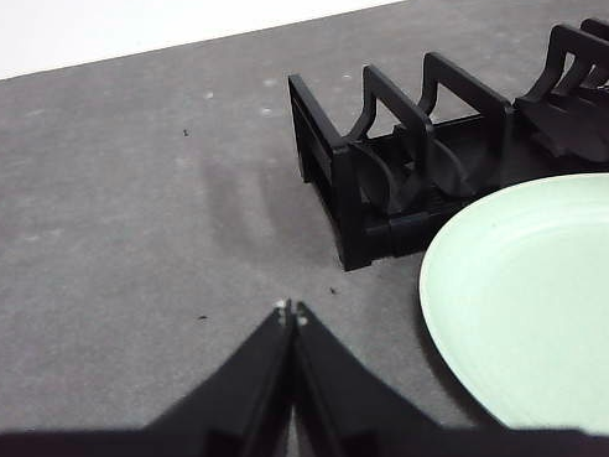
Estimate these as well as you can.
**Question:** Quick sanity check: the spot at (496, 202) more than 40 cm out from the camera?
**Answer:** no

**Question:** The spot at (411, 66) is how far from the camera?
**Answer:** about 57.1 cm

**Question:** The spot at (605, 97) and the spot at (121, 105): how much farther off is the second one?
**Answer:** about 17.5 cm

